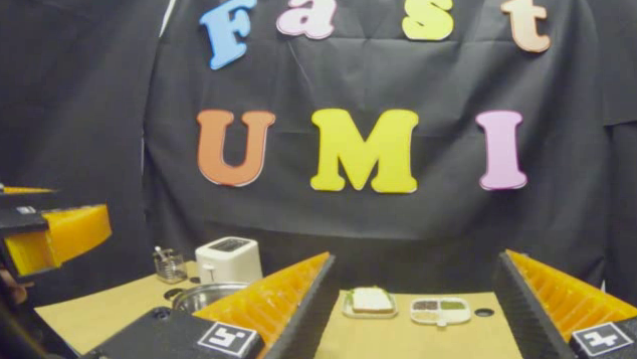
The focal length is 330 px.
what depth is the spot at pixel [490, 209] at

98.5 cm.

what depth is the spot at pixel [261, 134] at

115.6 cm.

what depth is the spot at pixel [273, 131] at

115.1 cm.

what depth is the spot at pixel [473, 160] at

100.0 cm.

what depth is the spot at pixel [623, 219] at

71.6 cm.

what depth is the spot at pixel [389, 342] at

66.6 cm.

